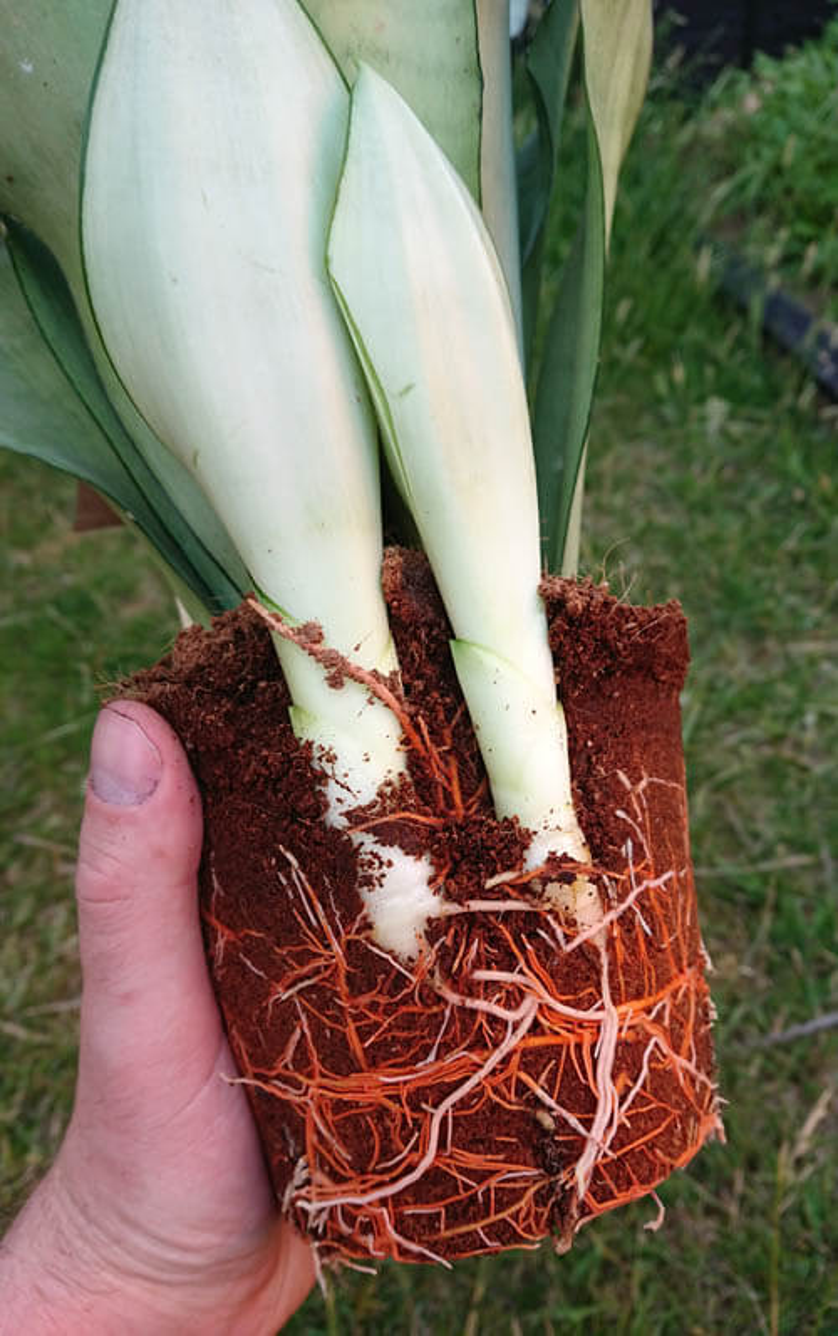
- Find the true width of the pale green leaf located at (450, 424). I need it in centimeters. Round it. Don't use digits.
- three centimetres
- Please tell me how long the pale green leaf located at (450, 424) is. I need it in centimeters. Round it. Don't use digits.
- seventeen centimetres
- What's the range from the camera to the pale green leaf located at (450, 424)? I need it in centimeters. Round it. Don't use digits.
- thirty-five centimetres
